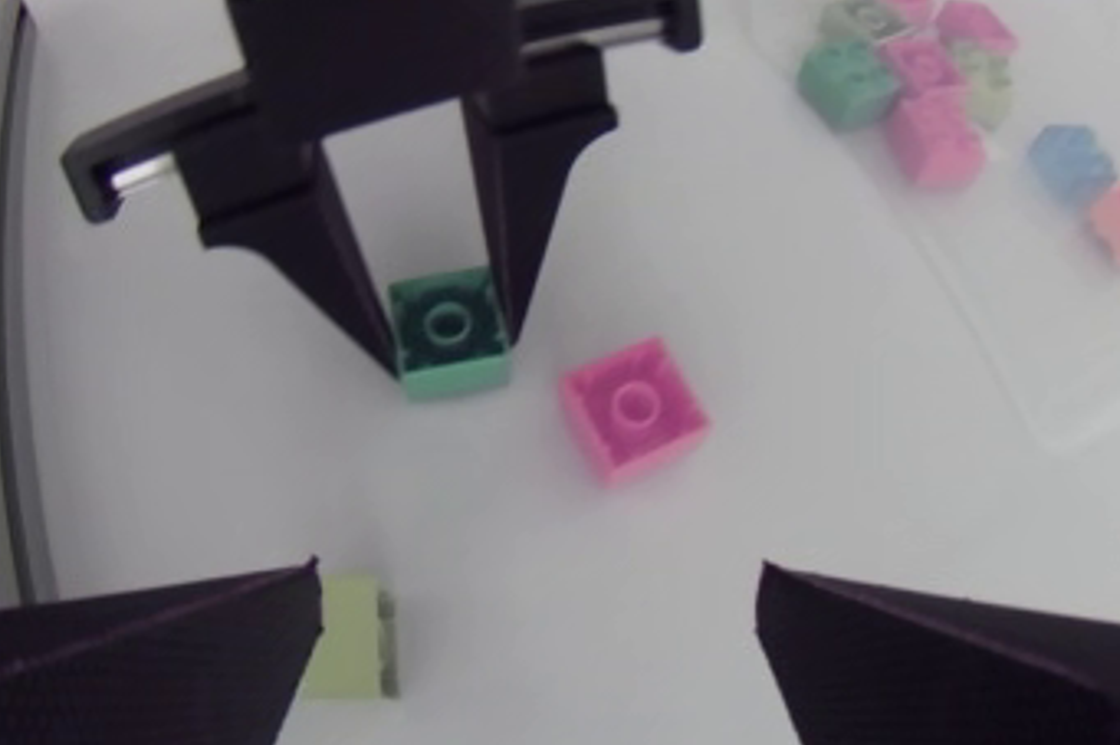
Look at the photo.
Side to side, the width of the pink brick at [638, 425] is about 3 cm.
